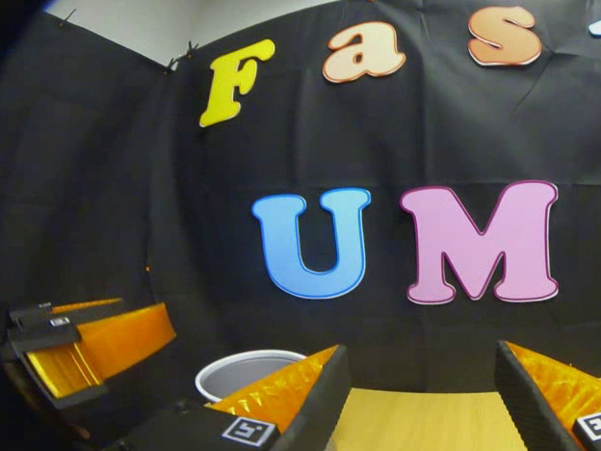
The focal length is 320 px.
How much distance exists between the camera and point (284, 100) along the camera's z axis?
0.64 metres

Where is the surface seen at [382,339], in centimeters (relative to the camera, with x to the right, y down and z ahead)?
(15.7, 27.2, 58.8)

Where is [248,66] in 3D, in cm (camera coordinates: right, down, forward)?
(-17.5, -45.9, 71.1)

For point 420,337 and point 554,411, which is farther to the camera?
point 420,337

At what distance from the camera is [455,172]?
0.48 meters

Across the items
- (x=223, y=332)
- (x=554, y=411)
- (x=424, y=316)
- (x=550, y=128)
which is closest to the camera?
(x=554, y=411)

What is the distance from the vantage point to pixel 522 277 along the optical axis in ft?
1.44

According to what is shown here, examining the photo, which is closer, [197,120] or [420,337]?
[420,337]

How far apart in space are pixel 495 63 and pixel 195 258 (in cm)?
90.3

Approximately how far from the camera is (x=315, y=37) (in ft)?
2.00

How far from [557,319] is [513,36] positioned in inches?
26.60

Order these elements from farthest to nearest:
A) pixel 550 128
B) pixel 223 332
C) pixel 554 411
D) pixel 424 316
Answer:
1. pixel 223 332
2. pixel 424 316
3. pixel 550 128
4. pixel 554 411

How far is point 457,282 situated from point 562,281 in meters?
0.21

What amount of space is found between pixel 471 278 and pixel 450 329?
0.13 m

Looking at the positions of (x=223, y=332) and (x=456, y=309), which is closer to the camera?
(x=456, y=309)

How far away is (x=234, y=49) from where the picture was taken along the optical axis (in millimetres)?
736

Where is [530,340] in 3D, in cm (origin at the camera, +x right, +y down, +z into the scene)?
(42.7, 27.0, 44.1)

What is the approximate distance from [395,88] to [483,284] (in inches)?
18.20

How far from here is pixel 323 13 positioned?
60.9 centimetres

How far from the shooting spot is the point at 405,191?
20.96 inches

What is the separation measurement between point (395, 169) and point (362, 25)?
391mm

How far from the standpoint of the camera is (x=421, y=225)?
521mm

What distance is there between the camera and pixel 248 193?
2.342 feet
